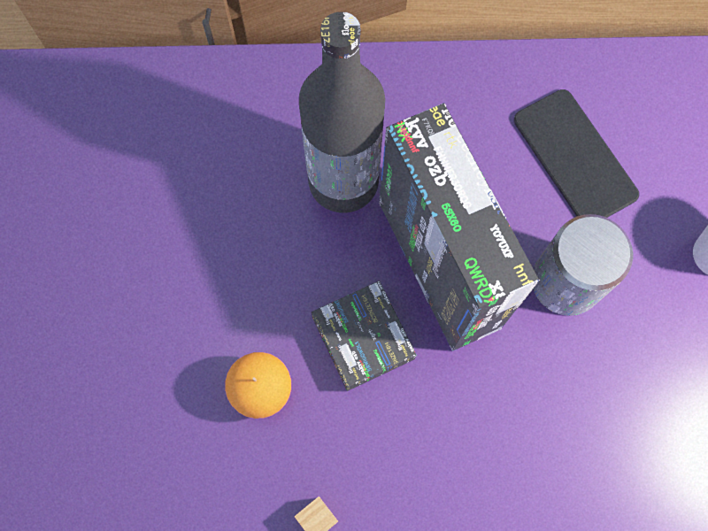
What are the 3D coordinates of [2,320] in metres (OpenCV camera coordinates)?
(-0.361, 0.057, 0.902)

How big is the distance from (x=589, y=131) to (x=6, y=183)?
63.2 cm

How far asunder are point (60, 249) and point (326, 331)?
0.975 ft

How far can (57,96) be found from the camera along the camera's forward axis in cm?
97.3

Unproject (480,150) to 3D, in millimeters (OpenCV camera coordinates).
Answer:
(137, -126, 957)

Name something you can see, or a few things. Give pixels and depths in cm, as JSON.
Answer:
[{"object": "phone", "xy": [575, 156], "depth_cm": 94.6}, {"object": "bottle", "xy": [342, 120], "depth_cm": 74.0}]

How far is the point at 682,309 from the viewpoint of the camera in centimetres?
90.8

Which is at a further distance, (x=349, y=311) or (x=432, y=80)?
(x=432, y=80)

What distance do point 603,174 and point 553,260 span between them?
176 mm

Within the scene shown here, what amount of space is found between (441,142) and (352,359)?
0.787ft

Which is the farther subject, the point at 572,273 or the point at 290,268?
the point at 290,268

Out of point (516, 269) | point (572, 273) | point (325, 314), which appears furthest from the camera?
point (325, 314)

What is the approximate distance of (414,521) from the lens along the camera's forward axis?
2.781 ft

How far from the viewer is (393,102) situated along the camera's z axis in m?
0.972

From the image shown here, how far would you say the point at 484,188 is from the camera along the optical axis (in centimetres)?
74.0

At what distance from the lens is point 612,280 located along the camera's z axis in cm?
80.2

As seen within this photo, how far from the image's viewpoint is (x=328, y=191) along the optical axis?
883 mm

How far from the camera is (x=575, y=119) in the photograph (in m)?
0.958
